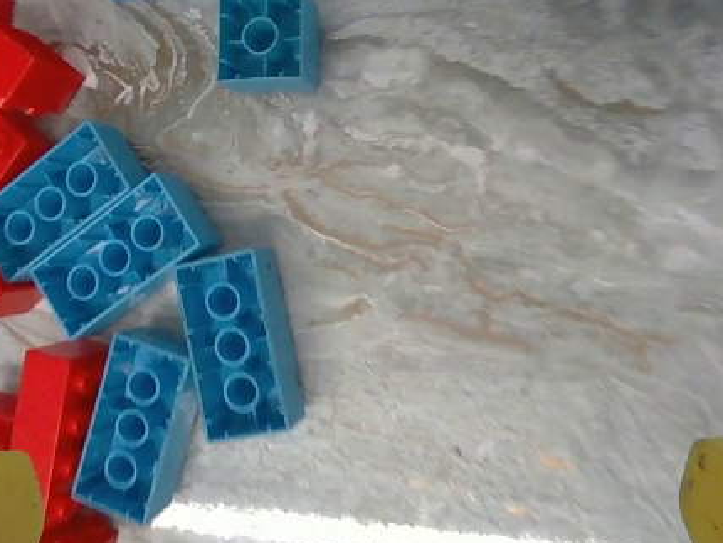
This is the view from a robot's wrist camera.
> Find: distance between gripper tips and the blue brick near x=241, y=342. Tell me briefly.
14.9 centimeters away.
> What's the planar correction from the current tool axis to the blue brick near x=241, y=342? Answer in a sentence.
Move 4.1 centimeters left and 6.6 centimeters down.
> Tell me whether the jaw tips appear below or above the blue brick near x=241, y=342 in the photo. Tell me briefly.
The jaw tips appear below the blue brick near x=241, y=342 in the photo.
